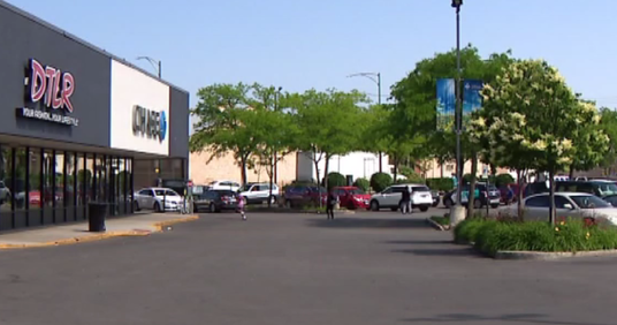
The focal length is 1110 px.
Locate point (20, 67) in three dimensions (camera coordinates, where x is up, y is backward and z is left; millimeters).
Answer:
(2631, -30904, 7991)

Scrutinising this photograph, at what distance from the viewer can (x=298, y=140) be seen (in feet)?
229

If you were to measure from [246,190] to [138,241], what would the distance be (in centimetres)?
4072

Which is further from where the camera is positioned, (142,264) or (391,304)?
(142,264)

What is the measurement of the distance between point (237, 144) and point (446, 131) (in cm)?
3342

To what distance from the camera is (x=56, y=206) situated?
40.4 metres

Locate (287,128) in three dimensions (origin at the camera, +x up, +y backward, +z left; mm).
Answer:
(2130, -69683, 1329)

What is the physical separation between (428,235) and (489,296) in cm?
1893

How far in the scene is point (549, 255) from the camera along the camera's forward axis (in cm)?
2283

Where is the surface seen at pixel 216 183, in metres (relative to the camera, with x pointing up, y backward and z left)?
(-1.46, -75.76, 6.24)

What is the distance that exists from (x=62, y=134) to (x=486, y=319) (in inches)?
949

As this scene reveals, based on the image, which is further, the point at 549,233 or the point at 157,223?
the point at 157,223

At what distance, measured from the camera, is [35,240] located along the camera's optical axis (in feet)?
99.1

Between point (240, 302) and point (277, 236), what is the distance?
59.8 feet

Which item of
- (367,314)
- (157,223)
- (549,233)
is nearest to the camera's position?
(367,314)

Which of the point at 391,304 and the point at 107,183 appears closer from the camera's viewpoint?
the point at 391,304

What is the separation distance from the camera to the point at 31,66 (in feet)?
103

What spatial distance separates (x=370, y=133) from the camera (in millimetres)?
69952

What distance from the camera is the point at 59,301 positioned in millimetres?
14955

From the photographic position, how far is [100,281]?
58.7 feet

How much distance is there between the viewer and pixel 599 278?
60.3 feet

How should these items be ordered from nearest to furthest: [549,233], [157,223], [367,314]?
[367,314] → [549,233] → [157,223]

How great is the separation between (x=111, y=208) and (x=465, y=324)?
123 feet
